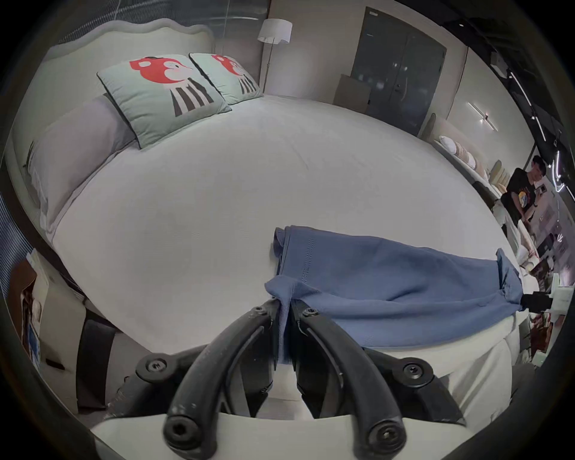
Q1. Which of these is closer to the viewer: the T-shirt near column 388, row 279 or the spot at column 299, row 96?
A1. T-shirt near column 388, row 279

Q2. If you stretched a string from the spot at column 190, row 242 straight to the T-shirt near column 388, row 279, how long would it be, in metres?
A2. 0.220

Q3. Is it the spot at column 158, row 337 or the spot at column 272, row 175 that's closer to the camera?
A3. spot at column 158, row 337

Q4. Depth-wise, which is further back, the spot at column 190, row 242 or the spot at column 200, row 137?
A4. spot at column 200, row 137

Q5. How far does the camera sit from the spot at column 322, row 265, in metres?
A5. 0.161

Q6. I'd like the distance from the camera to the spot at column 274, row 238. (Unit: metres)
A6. 0.176

